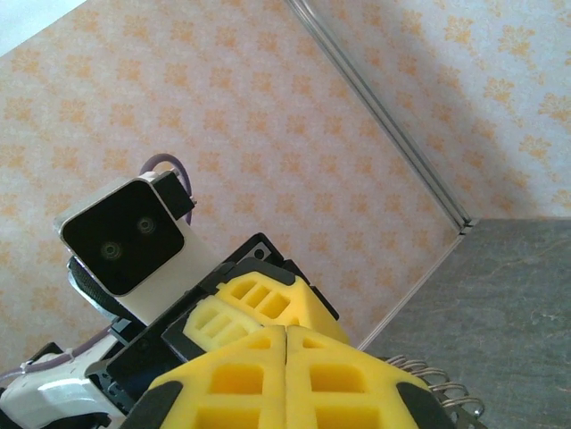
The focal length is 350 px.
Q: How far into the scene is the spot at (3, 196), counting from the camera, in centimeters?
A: 66.9
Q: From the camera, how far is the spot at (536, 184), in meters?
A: 0.669
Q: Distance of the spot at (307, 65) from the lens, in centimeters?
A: 82.4
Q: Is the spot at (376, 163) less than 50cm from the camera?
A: No
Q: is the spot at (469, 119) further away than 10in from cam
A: Yes
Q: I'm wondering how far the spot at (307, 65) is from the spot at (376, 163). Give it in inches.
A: 11.3
